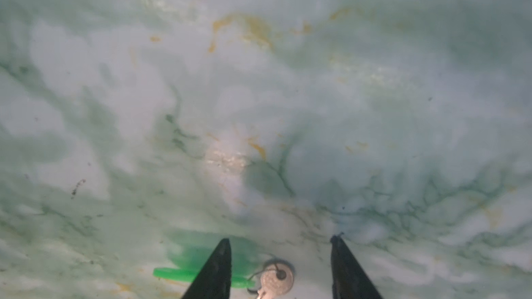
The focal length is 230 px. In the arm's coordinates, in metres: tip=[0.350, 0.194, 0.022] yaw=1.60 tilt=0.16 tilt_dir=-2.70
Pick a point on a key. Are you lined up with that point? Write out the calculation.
Key: pixel (276, 278)
Spot straight below the gripper: (277, 229)
Offset right in the picture ≈ -0.001 m
Offset up in the picture ≈ -0.030 m
Picture right, in the arm's axes = (cos(yaw), sin(yaw)) = (cos(1.60), sin(1.60)) = (-0.029, 1.000)
Picture up, in the arm's axes = (-sin(yaw), cos(yaw)) = (-1.000, -0.029)
Move = offset right × picture right + offset up × picture up = -0.001 × (-0.029, 1.000) + (-0.030) × (-1.000, -0.029) = (0.030, 0.000) m
New position = tip + move = (0.350, 0.194) + (0.030, 0.000) = (0.380, 0.194) m
Length of the move = √(0.030² + 0.000²) = 0.030 m
Lined up (within 0.02 m)? 0.030 ≥ 0.02, so no
